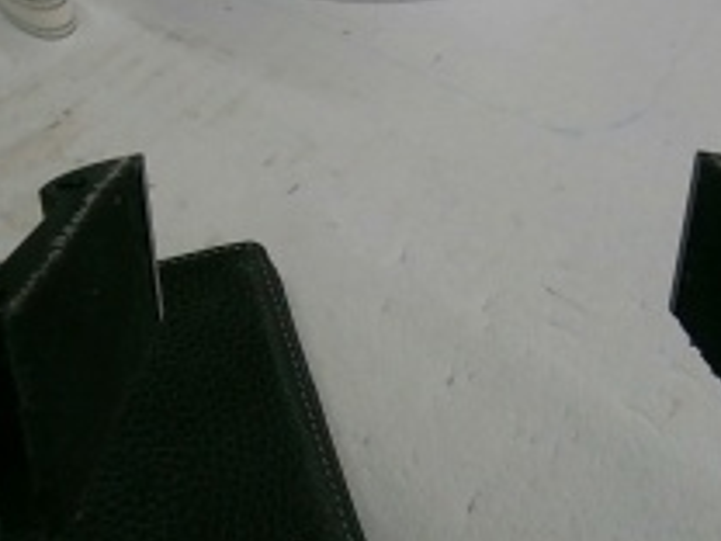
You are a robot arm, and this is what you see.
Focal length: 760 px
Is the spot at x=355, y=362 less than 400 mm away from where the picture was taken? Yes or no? yes
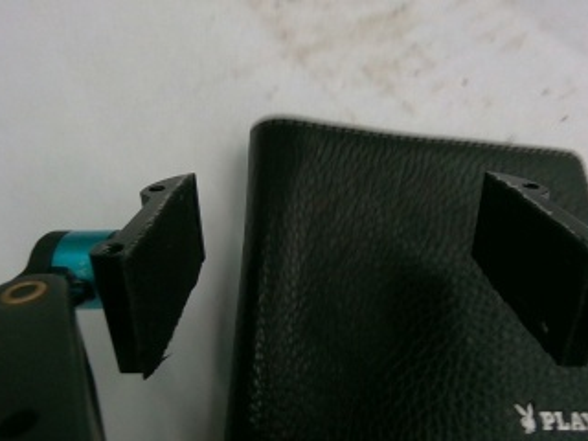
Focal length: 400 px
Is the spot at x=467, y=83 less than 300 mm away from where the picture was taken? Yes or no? yes
